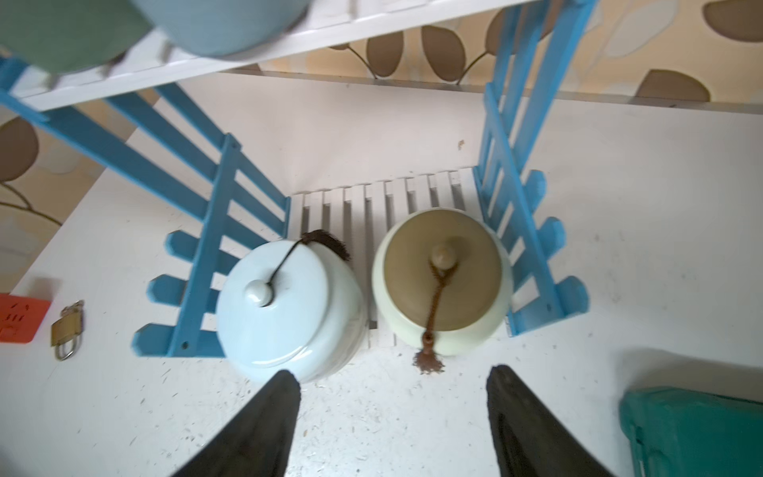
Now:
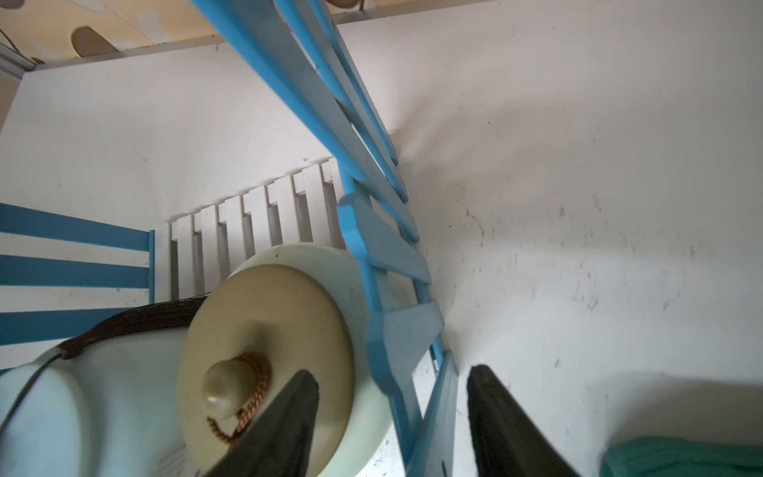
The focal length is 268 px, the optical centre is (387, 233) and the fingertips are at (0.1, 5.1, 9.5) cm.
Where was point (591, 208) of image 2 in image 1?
[617, 238]
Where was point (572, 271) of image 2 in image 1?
[603, 276]
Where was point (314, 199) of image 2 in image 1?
[422, 197]
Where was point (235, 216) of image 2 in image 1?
[358, 198]
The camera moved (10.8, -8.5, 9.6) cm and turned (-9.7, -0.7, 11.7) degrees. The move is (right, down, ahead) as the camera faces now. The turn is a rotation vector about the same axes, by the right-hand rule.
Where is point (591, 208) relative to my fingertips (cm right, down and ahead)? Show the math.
In image 1: (617, 238)
Lens distortion: small
With the camera's turn undone = (617, 238) rotated by (9.7, 0.7, -11.7) degrees = (620, 143)
Shift in y = 143 − 208 = -65 px
Pixels from centre = 143 − 233 = -90 px
Depth = (focal length × move down − pixels from centre × move ahead) ÷ shift = (268 × (-8.5) − (-90) × 9.6) ÷ (-65) = (-2278 − (-864)) ÷ (-65) = -1414 ÷ (-65) = 21.8 cm
Right of the camera = (x − centre x) × depth ÷ focal length = (591 − 387) × 21.8 ÷ 268 = 16.6 cm
Down from the camera = (y − centre y) × depth ÷ focal length = (208 − 233) × 21.8 ÷ 268 = -2.0 cm
From the fingertips = (right, down, depth) − fingertips = (16.6, -2.0, 21.8) − (0.1, 5.1, 9.5) = (16.5, -7.1, 12.3) cm
Between the fingers? no
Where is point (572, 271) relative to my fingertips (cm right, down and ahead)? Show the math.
In image 1: (603, 276)
Lens distortion: small
With the camera's turn undone = (603, 276) rotated by (9.7, 0.7, -11.7) degrees = (608, 185)
Shift in y = 185 − 271 = -86 px
Pixels from centre = 185 − 233 = -48 px
Depth = (focal length × move down − pixels from centre × move ahead) ÷ shift = (268 × (-8.5) − (-48) × 9.6) ÷ (-86) = (-2278 − (-460.8)) ÷ (-86) = -1817.2 ÷ (-86) = 21.1 cm
Right of the camera = (x − centre x) × depth ÷ focal length = (572 − 387) × 21.1 ÷ 268 = 14.6 cm
Down from the camera = (y − centre y) × depth ÷ focal length = (271 − 233) × 21.1 ÷ 268 = 3.0 cm
From the fingertips = (right, down, depth) − fingertips = (14.6, 3.0, 21.1) − (0.1, 5.1, 9.5) = (14.5, -2.1, 11.6) cm
Between the fingers? no
